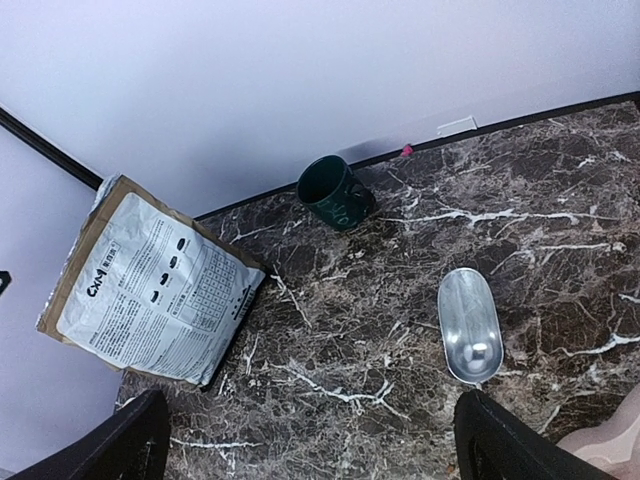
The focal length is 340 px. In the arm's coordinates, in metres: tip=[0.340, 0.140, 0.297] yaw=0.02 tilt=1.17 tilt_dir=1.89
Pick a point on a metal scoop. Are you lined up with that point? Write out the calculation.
Metal scoop: pixel (474, 352)
Spot straight below the gripper: (476, 429)
Gap right in the picture: about 0.015 m
Gap up in the picture: about 0.073 m
Picture right, in the arm's axes = (cos(yaw), sin(yaw)) = (cos(0.02), sin(0.02)) = (1.000, 0.020)
Picture up, in the arm's axes = (-sin(yaw), cos(yaw)) = (-0.020, 1.000)
Move = gap right * picture right + gap up * picture up = 0.015 * (1.000, 0.020) + 0.073 * (-0.020, 1.000) = (0.014, 0.073) m
Goal = tip + move = (0.340, 0.140) + (0.014, 0.073) = (0.354, 0.213) m
Distance to move = sqrt(0.014^2 + 0.073^2) = 0.074 m
Lined up (within 0.02 m)? 0.074 >= 0.02, so no
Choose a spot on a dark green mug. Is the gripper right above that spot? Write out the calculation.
Dark green mug: pixel (332, 202)
Spot straight below the gripper: (476, 429)
Gap right in the picture: about -0.117 m
Gap up in the picture: about 0.305 m
Picture right, in the arm's axes = (cos(yaw), sin(yaw)) = (cos(0.02), sin(0.02)) = (1.000, 0.020)
Picture up, in the arm's axes = (-sin(yaw), cos(yaw)) = (-0.020, 1.000)
Move = gap right * picture right + gap up * picture up = -0.117 * (1.000, 0.020) + 0.305 * (-0.020, 1.000) = (-0.123, 0.303) m
Goal = tip + move = (0.340, 0.140) + (-0.123, 0.303) = (0.217, 0.443) m
Distance to move = sqrt((-0.123)^2 + 0.303^2) = 0.327 m
Lined up (within 0.02 m)? 0.327 >= 0.02, so no
